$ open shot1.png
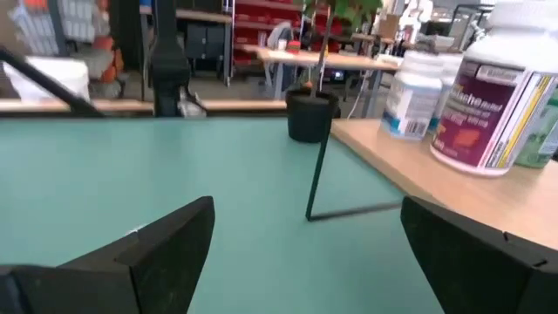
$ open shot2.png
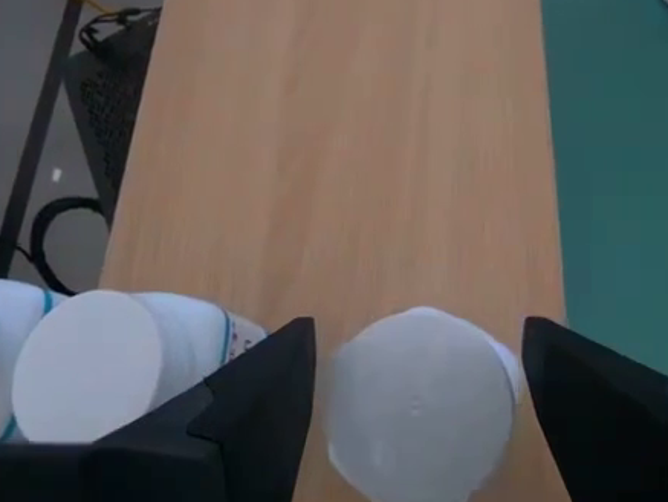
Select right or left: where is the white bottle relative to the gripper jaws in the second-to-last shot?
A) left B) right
B
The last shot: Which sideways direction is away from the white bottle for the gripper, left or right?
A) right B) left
A
